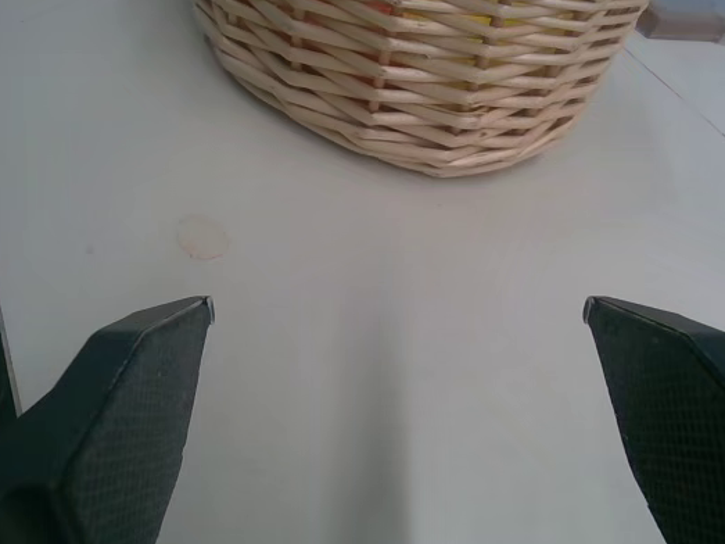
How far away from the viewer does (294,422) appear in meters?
0.154

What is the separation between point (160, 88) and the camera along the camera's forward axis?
0.770ft

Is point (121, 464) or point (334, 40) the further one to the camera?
point (334, 40)

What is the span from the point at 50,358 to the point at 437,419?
0.111 m

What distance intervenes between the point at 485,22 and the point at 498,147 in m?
0.054

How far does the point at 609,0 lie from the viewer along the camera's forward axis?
0.600 ft

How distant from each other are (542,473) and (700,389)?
101 millimetres

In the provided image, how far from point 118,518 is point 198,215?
14.4 cm

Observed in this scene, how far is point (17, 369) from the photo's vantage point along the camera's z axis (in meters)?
0.145

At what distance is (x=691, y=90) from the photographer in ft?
1.216

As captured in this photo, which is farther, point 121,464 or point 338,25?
point 338,25

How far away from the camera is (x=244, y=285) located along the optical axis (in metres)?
0.181

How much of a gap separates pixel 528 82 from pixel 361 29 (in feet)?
0.209

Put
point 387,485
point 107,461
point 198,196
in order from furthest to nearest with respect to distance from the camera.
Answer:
point 198,196 → point 387,485 → point 107,461

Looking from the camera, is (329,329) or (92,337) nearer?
(92,337)

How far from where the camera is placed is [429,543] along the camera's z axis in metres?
0.141

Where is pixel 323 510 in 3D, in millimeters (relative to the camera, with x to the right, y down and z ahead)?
(-10, 61, 140)

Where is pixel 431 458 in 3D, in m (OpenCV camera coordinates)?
(0.020, 0.054, 0.156)

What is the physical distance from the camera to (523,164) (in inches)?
10.15

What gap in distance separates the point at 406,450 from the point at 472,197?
0.390 ft

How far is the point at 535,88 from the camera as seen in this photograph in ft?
0.656

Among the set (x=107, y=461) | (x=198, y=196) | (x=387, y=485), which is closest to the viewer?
(x=107, y=461)

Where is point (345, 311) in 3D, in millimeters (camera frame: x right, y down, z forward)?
(-5, 13, 182)
